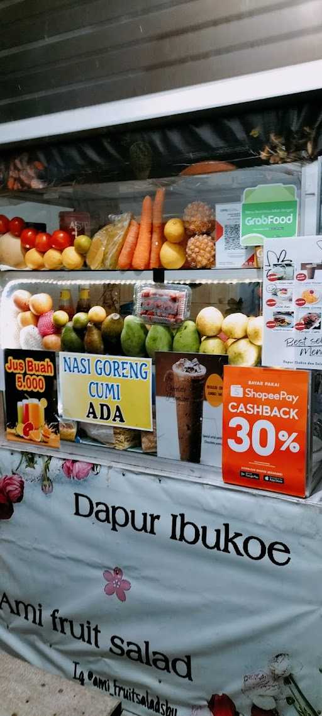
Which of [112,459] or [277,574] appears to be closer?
[277,574]

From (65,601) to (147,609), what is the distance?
0.46 m

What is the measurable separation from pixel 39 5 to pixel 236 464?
91.5 inches

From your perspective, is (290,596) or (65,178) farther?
(65,178)

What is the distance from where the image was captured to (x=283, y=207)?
2213 millimetres

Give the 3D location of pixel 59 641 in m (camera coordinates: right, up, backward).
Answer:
(-0.49, -1.38, -2.64)

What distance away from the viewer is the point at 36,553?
108 inches

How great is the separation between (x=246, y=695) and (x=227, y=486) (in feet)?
2.74

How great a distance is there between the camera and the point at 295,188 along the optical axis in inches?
86.2

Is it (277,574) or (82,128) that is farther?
(82,128)

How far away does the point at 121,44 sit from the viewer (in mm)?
2416

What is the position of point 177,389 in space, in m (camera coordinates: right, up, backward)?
(0.07, -0.14, -2.41)

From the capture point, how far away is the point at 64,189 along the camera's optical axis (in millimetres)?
2773

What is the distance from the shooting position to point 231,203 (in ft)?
7.68

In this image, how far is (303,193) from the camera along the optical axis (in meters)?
2.17

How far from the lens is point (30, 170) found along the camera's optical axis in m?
2.84

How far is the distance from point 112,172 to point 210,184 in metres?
0.51

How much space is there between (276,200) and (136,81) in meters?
0.83

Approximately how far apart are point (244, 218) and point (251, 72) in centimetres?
56

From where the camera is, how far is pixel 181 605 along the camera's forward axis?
2.34 m

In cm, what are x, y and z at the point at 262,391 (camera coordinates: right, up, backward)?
(40, -13, -216)
